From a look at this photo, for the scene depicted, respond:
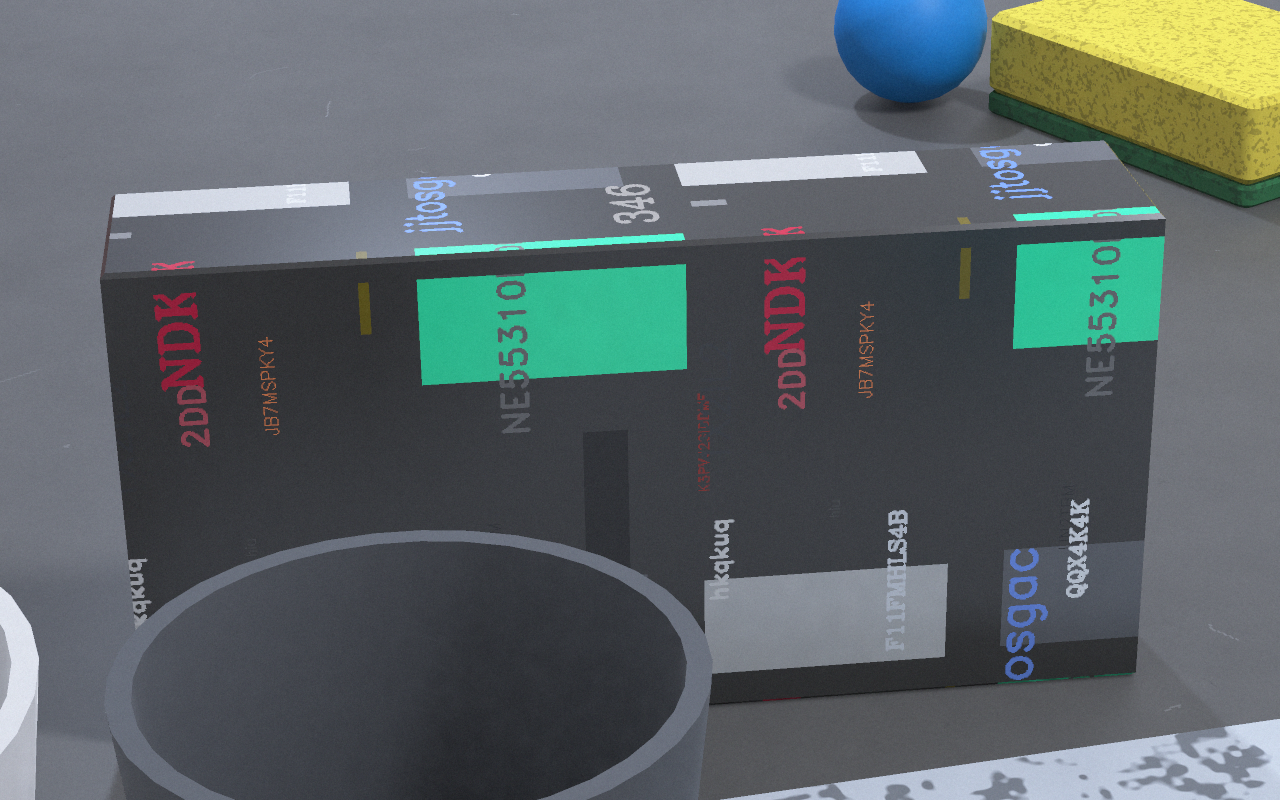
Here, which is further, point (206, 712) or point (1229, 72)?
point (1229, 72)

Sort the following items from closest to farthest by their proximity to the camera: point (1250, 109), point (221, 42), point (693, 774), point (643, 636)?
point (693, 774) → point (643, 636) → point (1250, 109) → point (221, 42)

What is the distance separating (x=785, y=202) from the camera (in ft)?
1.620

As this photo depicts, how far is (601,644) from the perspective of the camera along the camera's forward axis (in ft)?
1.171

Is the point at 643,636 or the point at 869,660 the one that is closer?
the point at 643,636

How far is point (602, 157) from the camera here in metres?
0.777

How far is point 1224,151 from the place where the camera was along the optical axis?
2.409 ft

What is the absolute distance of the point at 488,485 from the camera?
1.616 feet

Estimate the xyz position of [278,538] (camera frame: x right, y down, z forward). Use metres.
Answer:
(-0.062, 0.024, 0.492)

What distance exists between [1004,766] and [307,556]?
178mm

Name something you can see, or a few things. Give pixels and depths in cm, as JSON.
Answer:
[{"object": "box", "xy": [676, 394], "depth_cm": 49.0}]

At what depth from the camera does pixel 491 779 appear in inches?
14.63

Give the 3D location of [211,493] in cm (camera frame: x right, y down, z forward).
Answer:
(-7.2, 1.6, 48.7)

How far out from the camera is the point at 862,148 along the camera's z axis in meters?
0.780

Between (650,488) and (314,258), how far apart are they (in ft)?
0.233

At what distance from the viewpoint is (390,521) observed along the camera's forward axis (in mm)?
493

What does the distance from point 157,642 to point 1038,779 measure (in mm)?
200

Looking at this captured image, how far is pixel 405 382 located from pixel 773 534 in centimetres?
7.1
